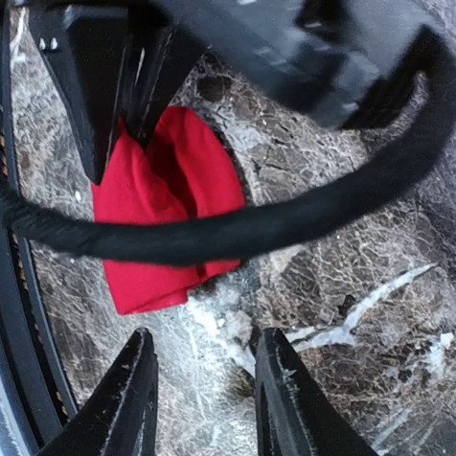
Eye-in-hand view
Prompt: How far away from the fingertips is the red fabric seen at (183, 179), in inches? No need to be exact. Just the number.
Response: 3

